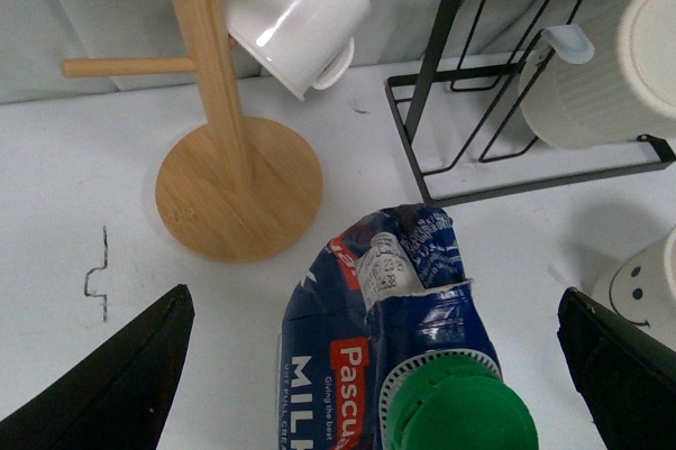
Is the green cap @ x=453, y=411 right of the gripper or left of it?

Right!

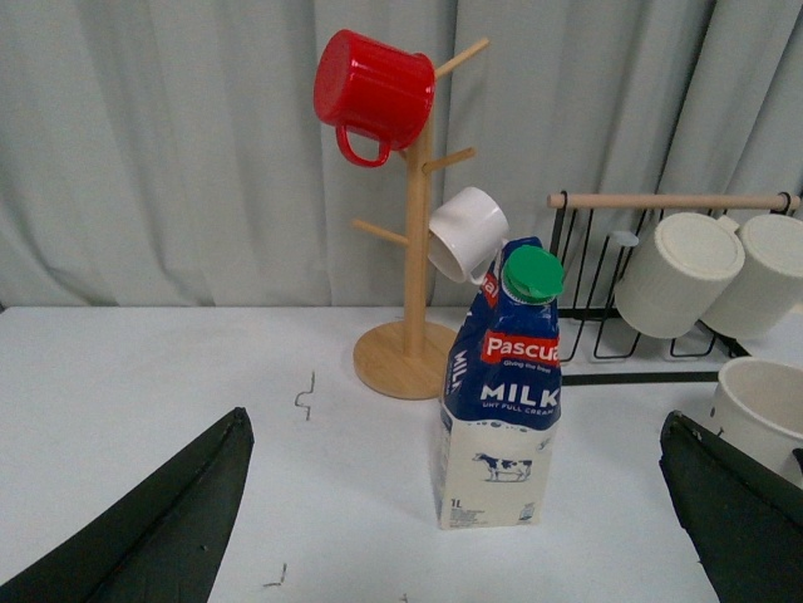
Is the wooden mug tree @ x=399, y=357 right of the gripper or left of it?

Left!

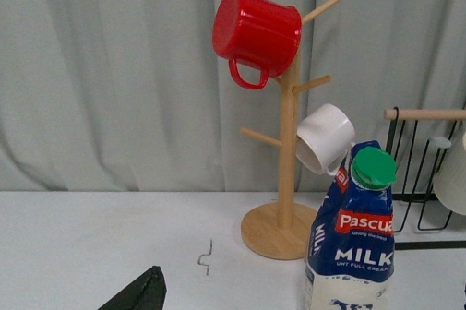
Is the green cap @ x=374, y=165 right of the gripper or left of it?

Right!

